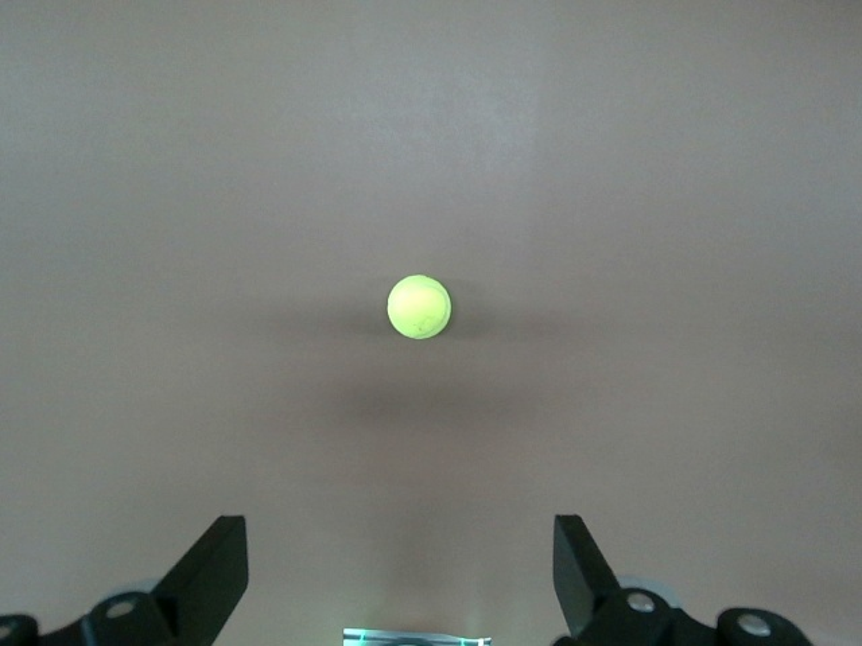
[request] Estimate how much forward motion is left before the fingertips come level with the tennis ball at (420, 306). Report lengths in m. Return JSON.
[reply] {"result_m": 0.365}
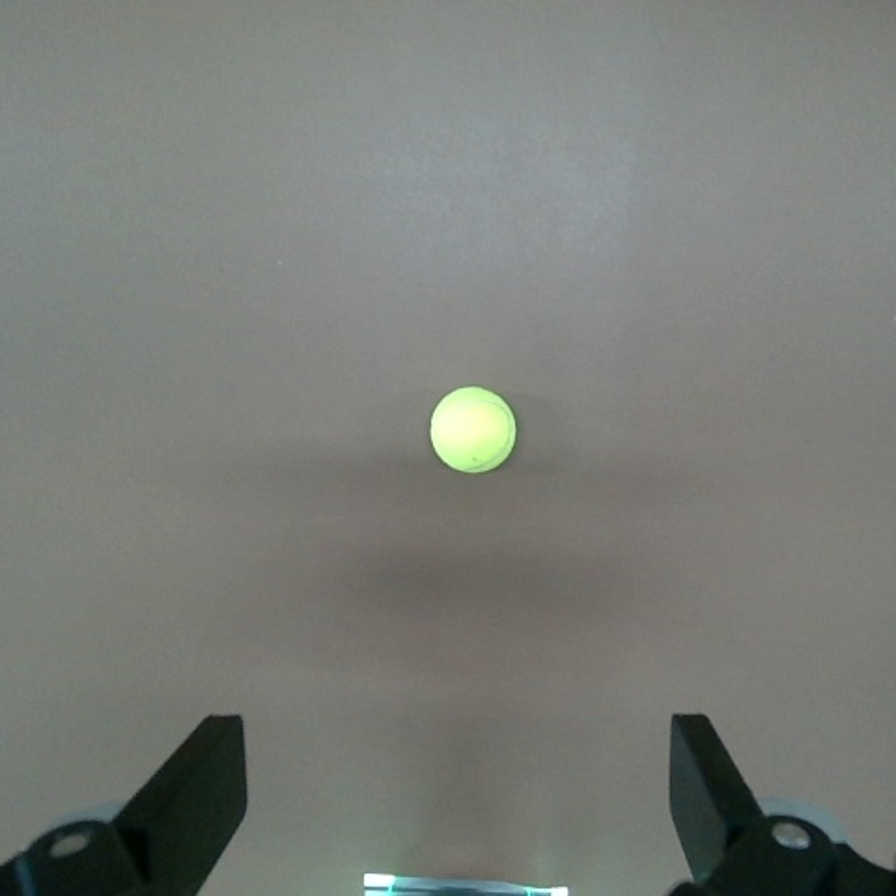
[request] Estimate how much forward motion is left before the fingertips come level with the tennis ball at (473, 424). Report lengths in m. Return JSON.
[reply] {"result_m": 0.383}
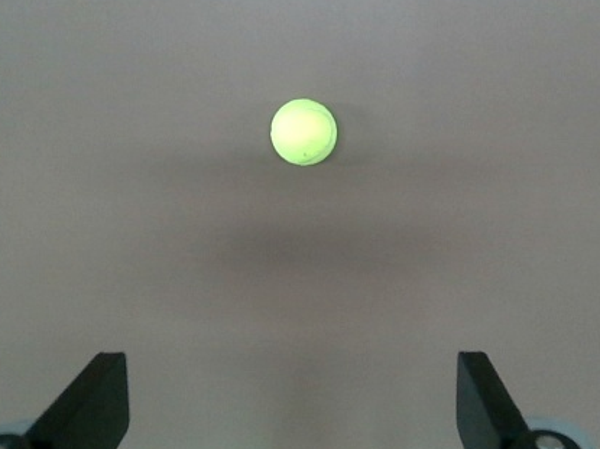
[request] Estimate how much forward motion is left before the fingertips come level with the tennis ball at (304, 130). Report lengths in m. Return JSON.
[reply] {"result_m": 0.383}
